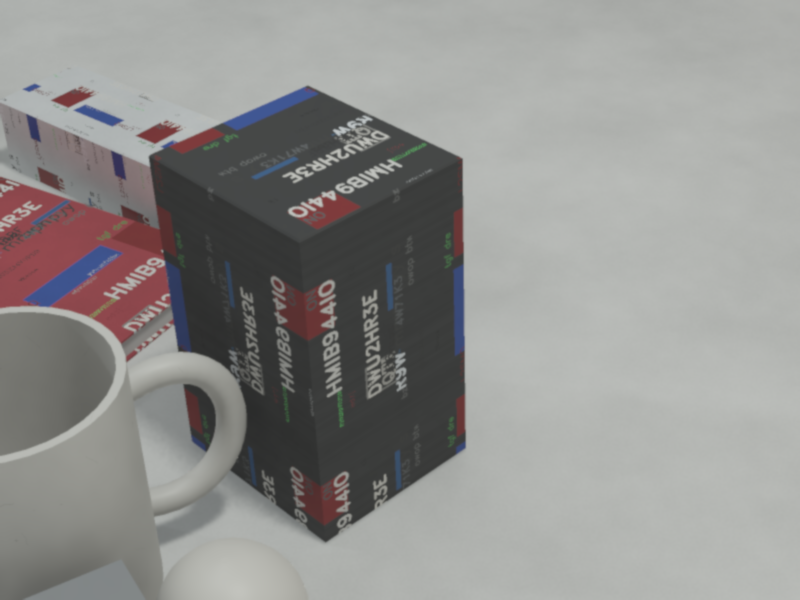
> Compute the norm of the vector from the box at pixel column 321, row 298 to the mug at pixel column 98, row 463. Reply in plain English.
My estimate is 0.082 m.
> Looking at this photo, what's the depth of the spot at pixel column 339, row 209? Reply in plain English.
Around 0.434 m.
> Work out how much farther the spot at pixel column 451, row 435 lies from the camera than the box at pixel column 321, row 298 does. Reply in plain English.
Depth difference is 0.080 m.
> Tell me if the mug at pixel column 98, row 463 is nearer to the camera than 0.2 m. Return a boolean.
false
> Quick one: depth of the spot at pixel column 617, row 552? Reply in plain English.
Depth: 0.483 m.
